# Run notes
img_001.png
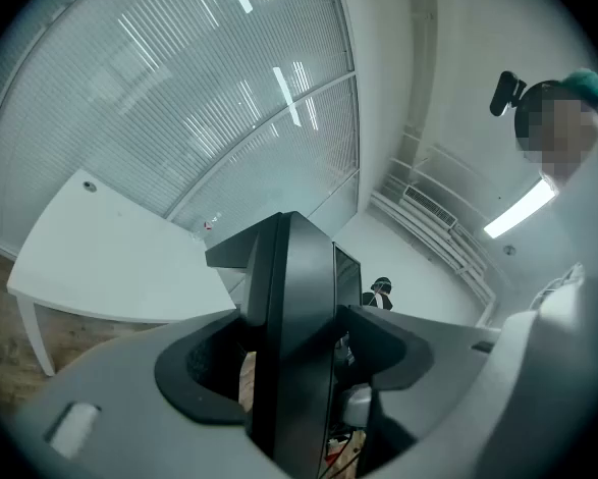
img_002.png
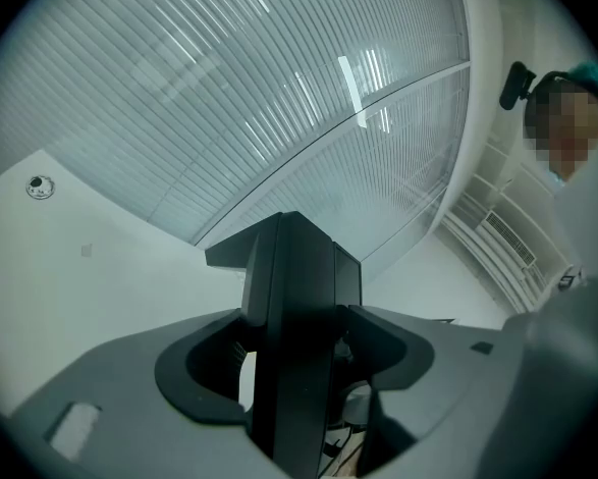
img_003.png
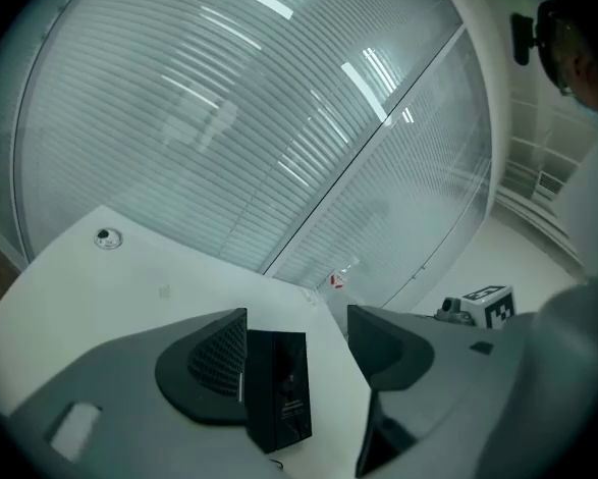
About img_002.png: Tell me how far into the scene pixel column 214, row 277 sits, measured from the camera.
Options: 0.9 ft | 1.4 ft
1.4 ft
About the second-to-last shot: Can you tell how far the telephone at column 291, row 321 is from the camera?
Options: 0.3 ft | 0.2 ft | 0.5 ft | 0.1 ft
0.3 ft
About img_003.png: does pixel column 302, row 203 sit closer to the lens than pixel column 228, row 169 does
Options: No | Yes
No
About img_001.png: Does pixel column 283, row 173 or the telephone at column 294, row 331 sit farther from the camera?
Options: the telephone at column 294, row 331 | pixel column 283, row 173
pixel column 283, row 173
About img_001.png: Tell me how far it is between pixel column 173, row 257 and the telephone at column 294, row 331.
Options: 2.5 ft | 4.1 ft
2.5 ft
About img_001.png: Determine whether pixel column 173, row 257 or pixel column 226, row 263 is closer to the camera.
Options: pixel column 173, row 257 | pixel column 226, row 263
pixel column 226, row 263
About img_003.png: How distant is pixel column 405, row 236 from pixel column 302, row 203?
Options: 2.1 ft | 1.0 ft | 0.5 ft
2.1 ft
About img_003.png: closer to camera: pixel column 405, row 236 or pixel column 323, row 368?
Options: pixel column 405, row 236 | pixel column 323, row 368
pixel column 323, row 368
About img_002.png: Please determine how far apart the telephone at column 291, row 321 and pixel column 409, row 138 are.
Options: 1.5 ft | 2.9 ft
2.9 ft
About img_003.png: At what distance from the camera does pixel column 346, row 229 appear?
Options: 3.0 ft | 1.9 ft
1.9 ft
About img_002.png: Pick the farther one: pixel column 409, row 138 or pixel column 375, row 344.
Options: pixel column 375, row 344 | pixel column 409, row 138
pixel column 409, row 138
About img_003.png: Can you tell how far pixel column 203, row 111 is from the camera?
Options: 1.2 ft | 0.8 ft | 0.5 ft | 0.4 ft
0.8 ft
